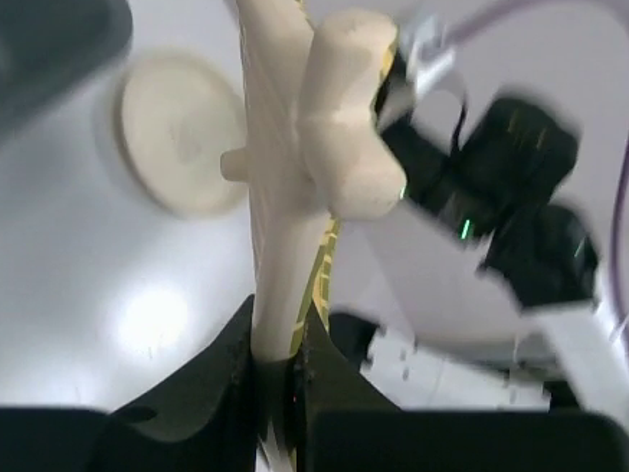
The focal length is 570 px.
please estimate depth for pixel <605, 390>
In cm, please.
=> 48.9 cm.
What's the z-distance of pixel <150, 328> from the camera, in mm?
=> 594 mm.
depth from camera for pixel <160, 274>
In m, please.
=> 0.616 m.
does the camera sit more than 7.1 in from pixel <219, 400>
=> No.
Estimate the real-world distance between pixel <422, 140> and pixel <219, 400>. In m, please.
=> 0.398 m.
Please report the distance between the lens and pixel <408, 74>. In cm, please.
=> 39.0 cm.
